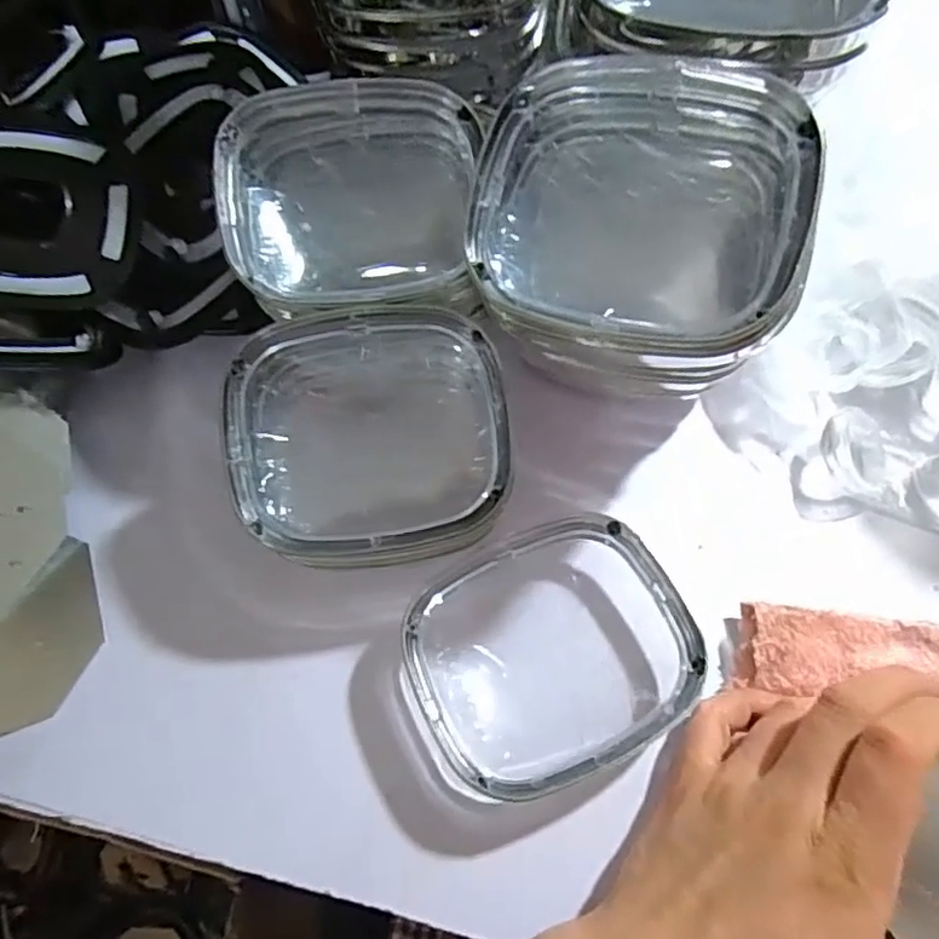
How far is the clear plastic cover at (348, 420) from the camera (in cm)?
29.9
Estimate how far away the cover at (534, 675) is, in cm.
30.1
